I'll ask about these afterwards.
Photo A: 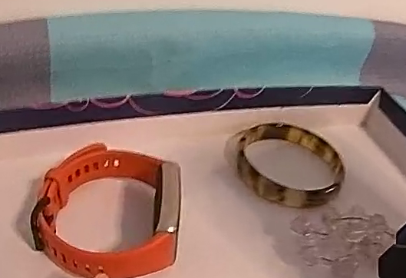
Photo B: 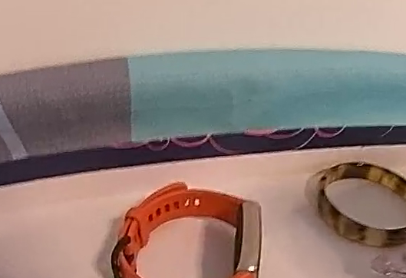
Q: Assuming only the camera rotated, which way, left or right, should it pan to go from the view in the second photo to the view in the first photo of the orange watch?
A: right
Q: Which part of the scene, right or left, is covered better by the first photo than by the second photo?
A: right
